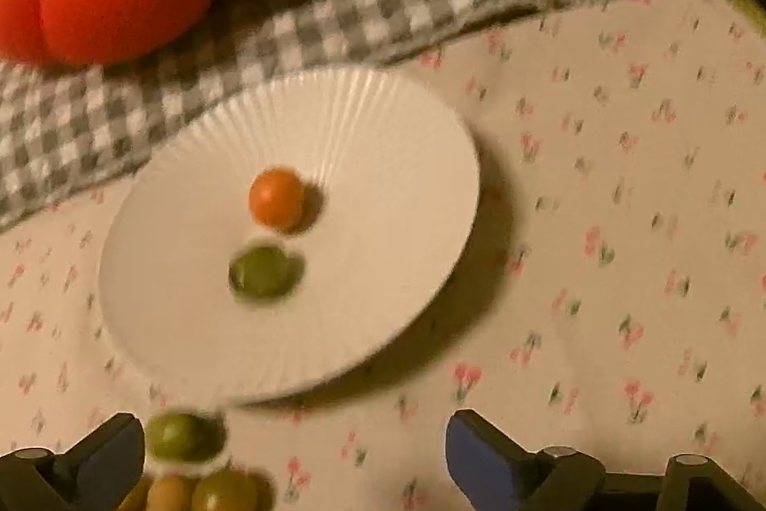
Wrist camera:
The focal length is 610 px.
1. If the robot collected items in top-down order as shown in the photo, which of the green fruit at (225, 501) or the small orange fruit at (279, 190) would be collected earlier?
The small orange fruit.
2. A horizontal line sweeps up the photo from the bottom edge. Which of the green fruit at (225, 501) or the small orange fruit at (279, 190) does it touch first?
The green fruit.
